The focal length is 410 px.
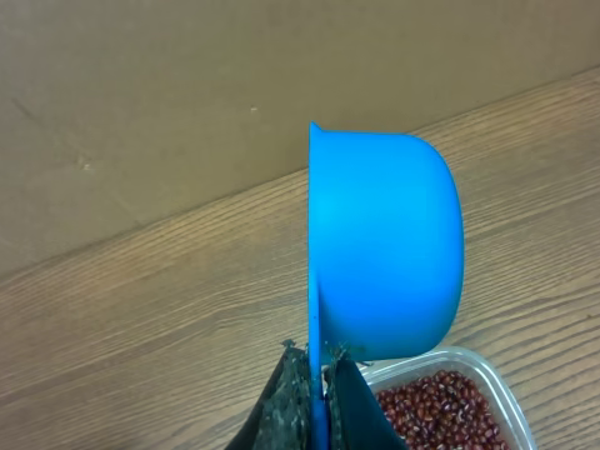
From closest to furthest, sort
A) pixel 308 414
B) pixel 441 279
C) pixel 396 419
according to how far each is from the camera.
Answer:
pixel 308 414, pixel 441 279, pixel 396 419

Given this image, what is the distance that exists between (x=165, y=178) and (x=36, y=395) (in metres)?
0.27

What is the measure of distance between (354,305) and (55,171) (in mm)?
452

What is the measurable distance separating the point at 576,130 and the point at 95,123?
1.741 ft

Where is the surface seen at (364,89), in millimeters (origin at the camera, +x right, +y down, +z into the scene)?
(73, -152, 449)

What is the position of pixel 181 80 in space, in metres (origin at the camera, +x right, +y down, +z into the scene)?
(-0.113, -0.139, 0.398)

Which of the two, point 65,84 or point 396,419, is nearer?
point 396,419

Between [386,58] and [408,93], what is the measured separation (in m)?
0.06

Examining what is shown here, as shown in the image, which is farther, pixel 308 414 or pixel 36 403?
pixel 36 403

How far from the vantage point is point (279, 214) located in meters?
0.50

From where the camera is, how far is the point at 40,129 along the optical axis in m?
0.41

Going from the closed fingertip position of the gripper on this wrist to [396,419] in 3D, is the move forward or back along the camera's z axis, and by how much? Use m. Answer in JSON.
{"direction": "forward", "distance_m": 0.217}

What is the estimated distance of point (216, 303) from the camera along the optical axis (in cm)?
45.3

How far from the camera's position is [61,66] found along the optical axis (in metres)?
0.36

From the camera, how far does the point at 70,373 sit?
1.487 feet

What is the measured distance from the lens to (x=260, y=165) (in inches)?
19.89

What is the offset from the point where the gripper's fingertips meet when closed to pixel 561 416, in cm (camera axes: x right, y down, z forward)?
(20.8, 12.3, 22.1)

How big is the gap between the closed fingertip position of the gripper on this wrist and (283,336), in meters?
0.33

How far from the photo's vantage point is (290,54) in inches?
15.69

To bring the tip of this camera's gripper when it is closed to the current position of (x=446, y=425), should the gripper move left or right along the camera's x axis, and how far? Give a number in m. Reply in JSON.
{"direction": "right", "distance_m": 0.106}

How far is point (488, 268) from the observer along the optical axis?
0.40 metres

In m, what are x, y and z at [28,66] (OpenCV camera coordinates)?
(-0.231, -0.135, 0.359)

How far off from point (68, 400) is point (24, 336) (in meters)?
0.11

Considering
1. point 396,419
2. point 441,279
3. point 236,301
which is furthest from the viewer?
point 236,301

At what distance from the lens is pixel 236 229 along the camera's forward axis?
500 millimetres

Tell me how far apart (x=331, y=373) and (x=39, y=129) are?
0.43 metres

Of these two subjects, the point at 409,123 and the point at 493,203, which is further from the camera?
the point at 409,123
